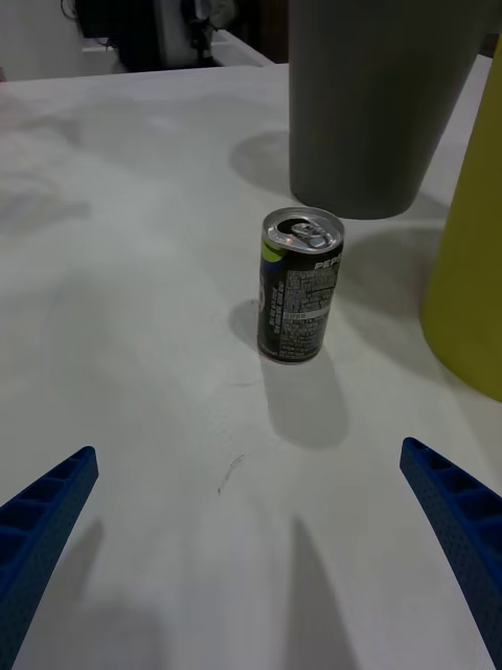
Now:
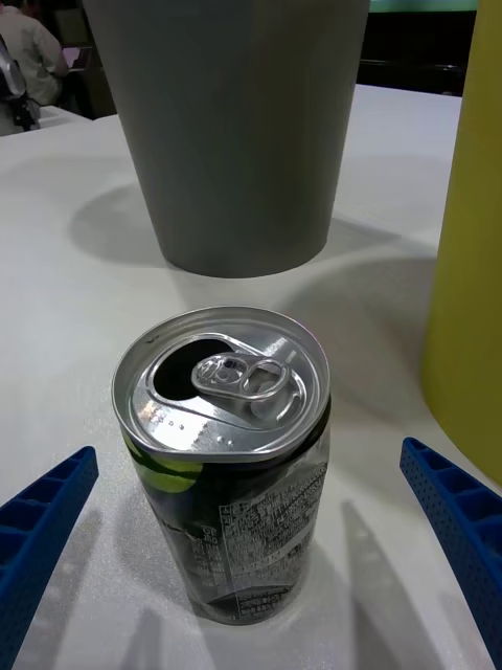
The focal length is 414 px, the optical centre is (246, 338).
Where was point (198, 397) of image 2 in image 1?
[291, 234]
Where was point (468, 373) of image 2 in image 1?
[436, 288]
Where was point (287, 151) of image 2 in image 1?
[390, 136]
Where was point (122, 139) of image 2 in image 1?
[284, 90]
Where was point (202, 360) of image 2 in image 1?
[297, 223]
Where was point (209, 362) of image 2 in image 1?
[300, 224]
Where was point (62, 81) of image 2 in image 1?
[240, 7]
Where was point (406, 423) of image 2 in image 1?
[401, 318]
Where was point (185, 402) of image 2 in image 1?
[286, 234]
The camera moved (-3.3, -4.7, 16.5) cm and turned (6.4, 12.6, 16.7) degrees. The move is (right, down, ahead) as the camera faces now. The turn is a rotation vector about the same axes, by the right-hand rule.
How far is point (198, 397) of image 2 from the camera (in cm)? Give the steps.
In image 1: (291, 234)
Lens distortion: small
With the camera's turn undone = (291, 234) rotated by (-6.4, -12.6, -16.7) degrees = (176, 286)
Shift in y = 286 - 397 = -111 px
Pixels from centre = 286 - 338 = -52 px
Depth = (focal length * move down - pixels from centre * move ahead) / shift = (414 * (-4.7) - (-52) * 16.5) / (-111) = (-1945.8 - (-858)) / (-111) = -1087.8 / (-111) = 9.8 cm
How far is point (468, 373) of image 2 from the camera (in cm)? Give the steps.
In image 1: (436, 288)
Lens distortion: small
With the camera's turn undone = (436, 288) rotated by (-6.4, -12.6, -16.7) degrees = (320, 300)
Shift in x = 320 - 468 = -148 px
Pixels from centre = 320 - 246 = 74 px
Depth = (focal length * move right - pixels from centre * move ahead) / shift = (414 * (-3.3) - 74 * 16.5) / (-148) = (-1366.2 - 1221) / (-148) = -2587.2 / (-148) = 17.5 cm
